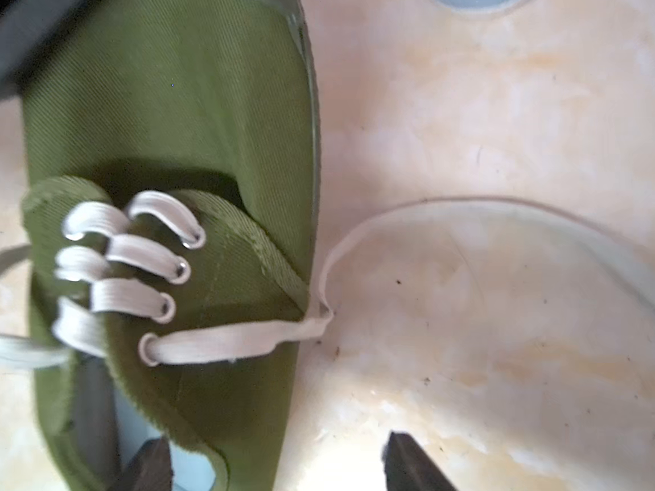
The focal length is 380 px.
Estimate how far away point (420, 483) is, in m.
0.077
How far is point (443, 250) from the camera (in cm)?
19.1
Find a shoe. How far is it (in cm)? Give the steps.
Position in the image: (172, 114)
Edge pixels: (24, 225), (309, 273)
Size in pixels = √((309 - 24)² + (273 - 225)²) = 289 px
Actual size ≈ 10.4 cm
Distance = focal length · actual size / size in pixels = 380 · 10.4 / 289 = 13.7 cm
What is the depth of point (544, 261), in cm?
17.4
